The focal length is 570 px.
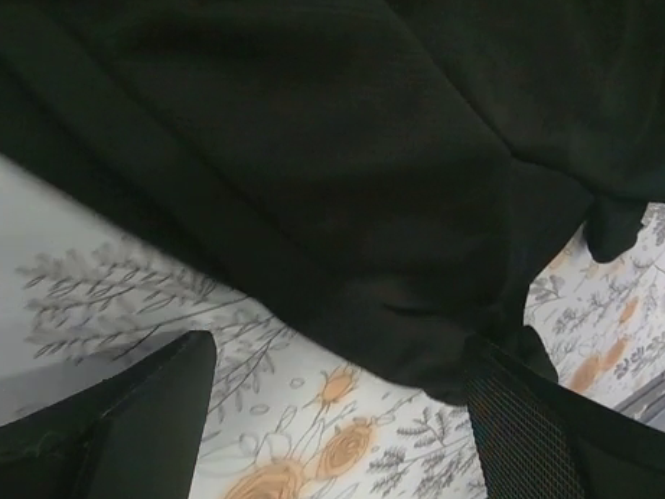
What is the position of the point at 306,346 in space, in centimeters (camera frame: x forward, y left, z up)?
(18.4, 0.8, -3.2)

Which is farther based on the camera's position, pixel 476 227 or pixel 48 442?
pixel 476 227

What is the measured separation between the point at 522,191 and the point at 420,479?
0.16 meters

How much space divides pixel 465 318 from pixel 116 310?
0.411 feet

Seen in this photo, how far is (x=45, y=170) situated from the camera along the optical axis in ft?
0.36

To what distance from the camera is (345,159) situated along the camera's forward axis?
0.13 m

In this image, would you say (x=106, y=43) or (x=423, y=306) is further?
(x=423, y=306)

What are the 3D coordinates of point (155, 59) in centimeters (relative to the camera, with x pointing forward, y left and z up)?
(10.1, 3.1, 3.3)

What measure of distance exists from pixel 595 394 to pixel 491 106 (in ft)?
1.06

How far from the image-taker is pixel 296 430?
0.652 feet

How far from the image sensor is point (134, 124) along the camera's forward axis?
0.10 metres

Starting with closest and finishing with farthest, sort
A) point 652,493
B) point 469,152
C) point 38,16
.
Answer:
1. point 652,493
2. point 38,16
3. point 469,152

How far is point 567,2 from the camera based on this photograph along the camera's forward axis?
0.565ft

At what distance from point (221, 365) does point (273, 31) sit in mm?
96

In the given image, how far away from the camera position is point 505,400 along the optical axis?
10.7cm

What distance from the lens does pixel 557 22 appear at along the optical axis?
172 mm

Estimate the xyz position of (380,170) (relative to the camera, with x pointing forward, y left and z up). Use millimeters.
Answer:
(136, -11, 19)

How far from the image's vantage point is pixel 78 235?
12.2 cm

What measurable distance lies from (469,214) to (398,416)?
113 millimetres

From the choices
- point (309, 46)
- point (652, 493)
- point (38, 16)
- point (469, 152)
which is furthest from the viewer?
point (469, 152)

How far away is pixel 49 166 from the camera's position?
0.356ft

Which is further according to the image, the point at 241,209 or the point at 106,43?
the point at 241,209

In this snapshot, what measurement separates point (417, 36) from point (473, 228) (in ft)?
0.20
